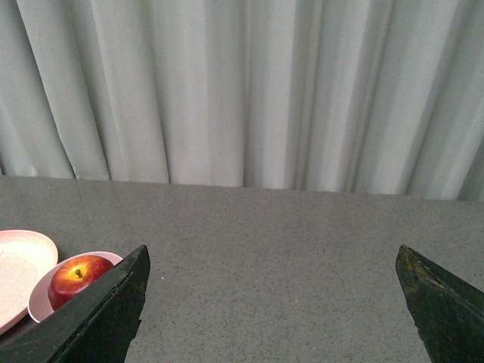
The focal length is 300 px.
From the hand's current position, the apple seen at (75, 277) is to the left.
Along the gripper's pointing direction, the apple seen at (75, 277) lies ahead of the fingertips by 16.8 cm.
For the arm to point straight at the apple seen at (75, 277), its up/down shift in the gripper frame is 19.4 cm down.
